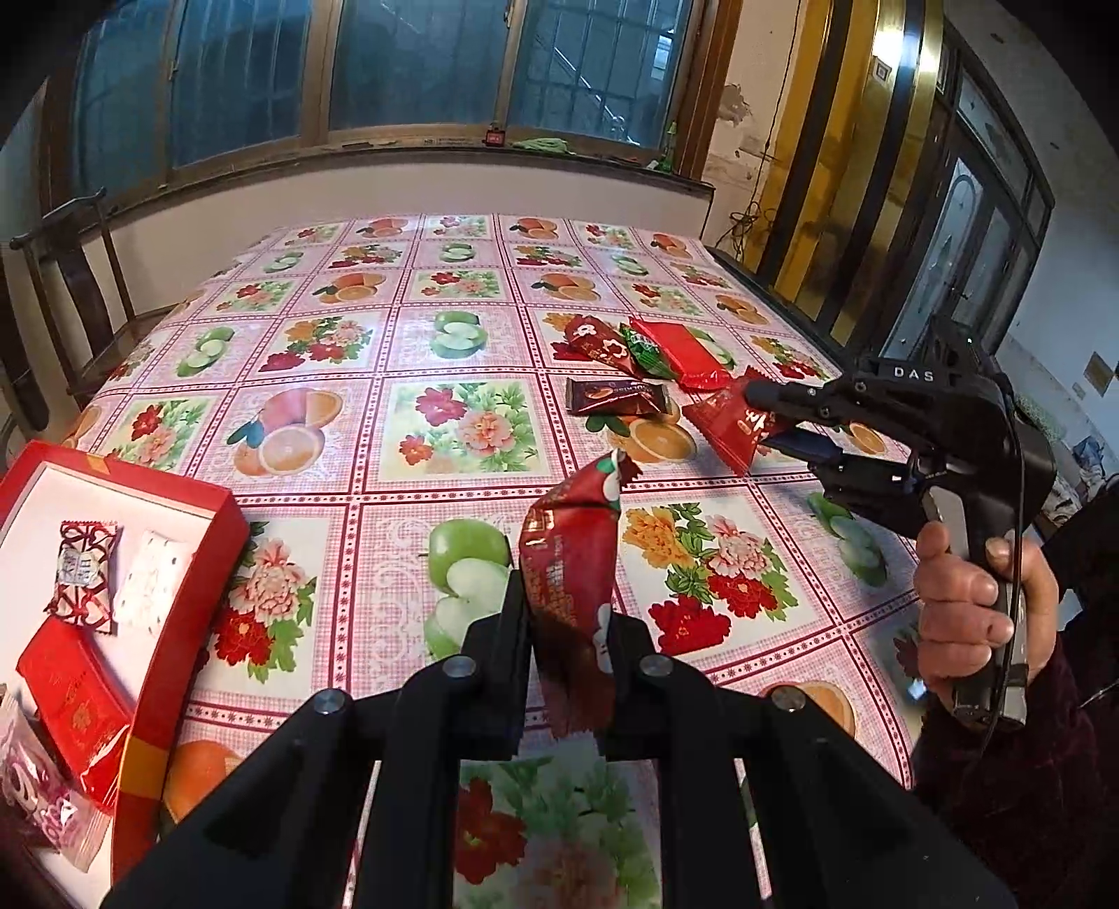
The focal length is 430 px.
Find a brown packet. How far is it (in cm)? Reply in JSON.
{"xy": [616, 397], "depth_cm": 29.2}
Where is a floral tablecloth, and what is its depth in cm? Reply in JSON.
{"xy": [454, 420], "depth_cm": 26.3}
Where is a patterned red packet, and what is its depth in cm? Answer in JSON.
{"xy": [595, 340], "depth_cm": 34.4}
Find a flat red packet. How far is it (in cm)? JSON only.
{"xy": [689, 354], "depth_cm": 35.5}
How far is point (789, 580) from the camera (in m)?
0.21
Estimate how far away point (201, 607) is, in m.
0.12
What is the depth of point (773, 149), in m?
1.11
